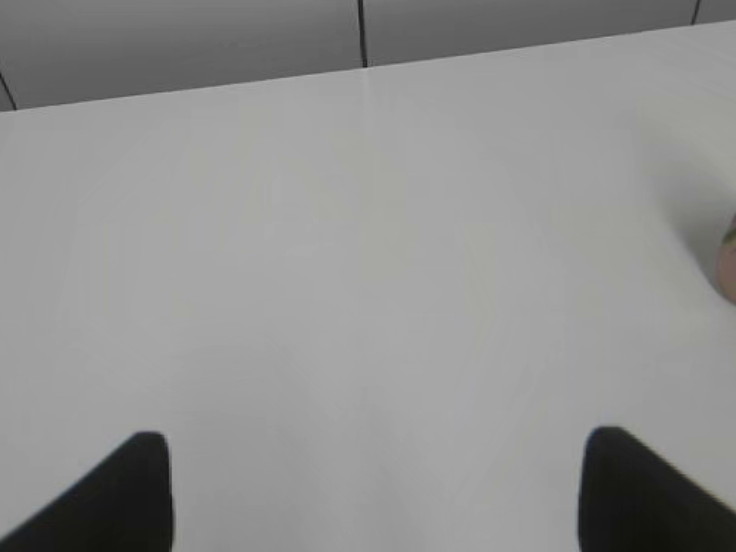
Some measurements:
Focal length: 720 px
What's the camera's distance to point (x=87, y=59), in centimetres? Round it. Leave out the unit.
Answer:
68
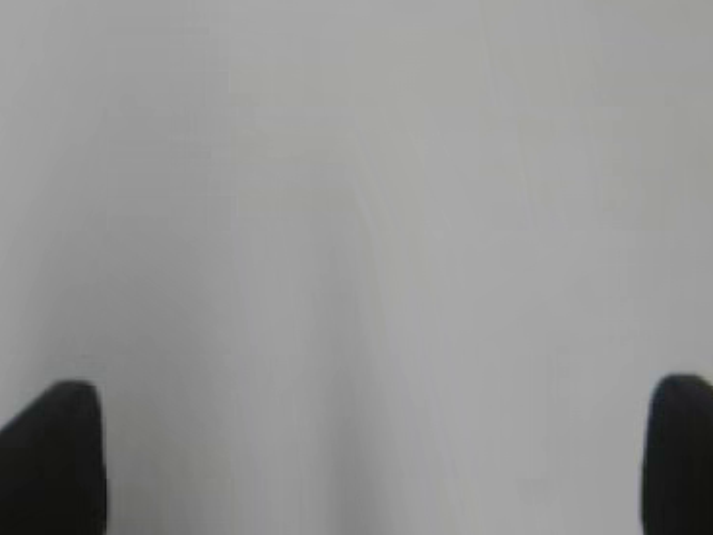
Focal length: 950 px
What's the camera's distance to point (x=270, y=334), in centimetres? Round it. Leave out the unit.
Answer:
31
